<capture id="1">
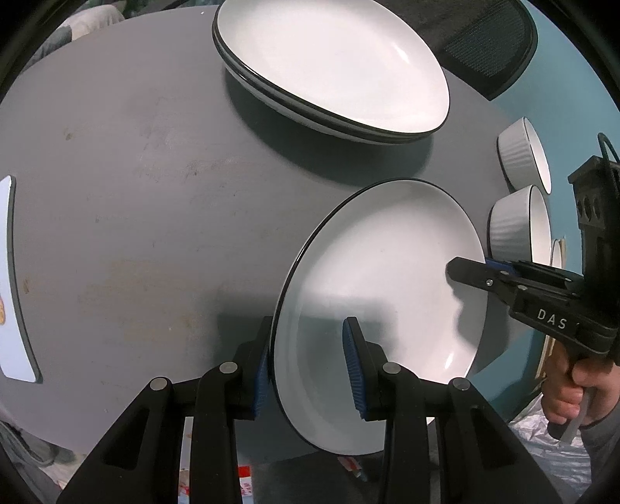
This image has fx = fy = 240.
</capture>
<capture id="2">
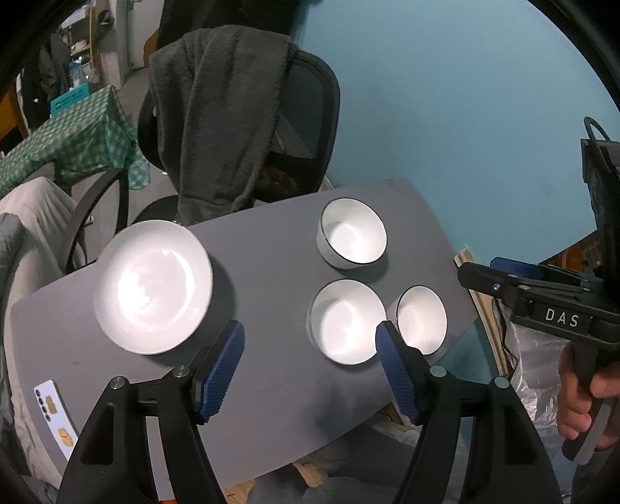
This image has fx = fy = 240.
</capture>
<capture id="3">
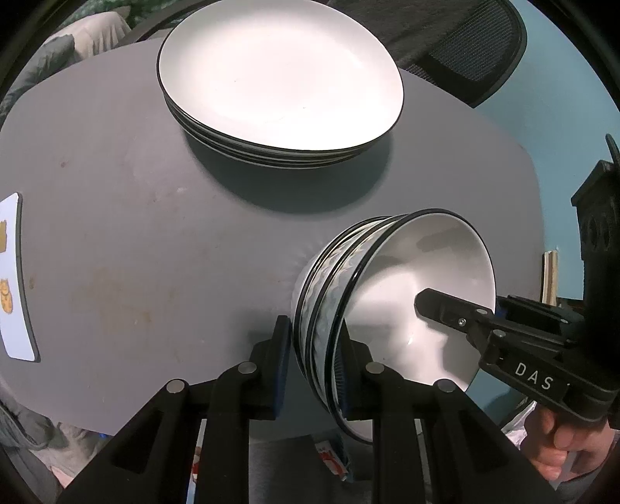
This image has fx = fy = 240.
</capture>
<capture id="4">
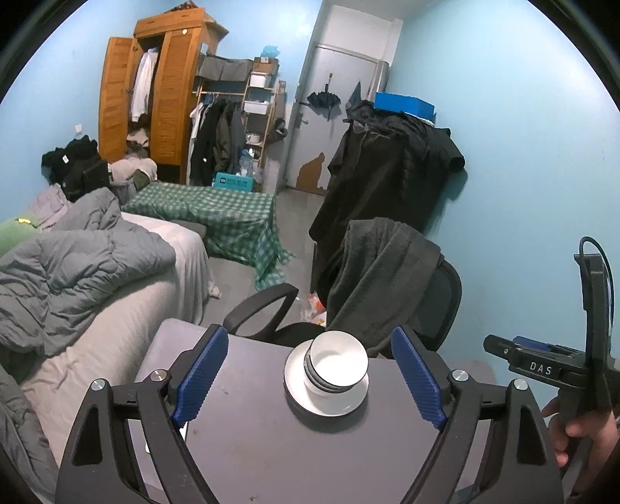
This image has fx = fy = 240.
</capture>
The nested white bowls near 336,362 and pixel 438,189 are 937 millimeters apart.
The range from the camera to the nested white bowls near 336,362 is 368 millimeters.
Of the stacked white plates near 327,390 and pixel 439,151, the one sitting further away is pixel 439,151.
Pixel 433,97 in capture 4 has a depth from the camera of 1019 millimeters.
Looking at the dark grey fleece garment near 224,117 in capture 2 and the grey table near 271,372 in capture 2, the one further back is the dark grey fleece garment.
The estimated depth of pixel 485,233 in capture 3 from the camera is 219 millimeters.
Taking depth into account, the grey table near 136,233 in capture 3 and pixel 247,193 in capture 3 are 80 millimeters apart.
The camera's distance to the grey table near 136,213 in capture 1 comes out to 100 millimeters.
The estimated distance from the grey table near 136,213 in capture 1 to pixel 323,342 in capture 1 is 124 millimeters.
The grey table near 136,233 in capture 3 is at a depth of 125 millimeters.
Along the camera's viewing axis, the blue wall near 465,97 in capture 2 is 291 millimeters out.
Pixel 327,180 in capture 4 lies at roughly 2754 millimeters from the camera.
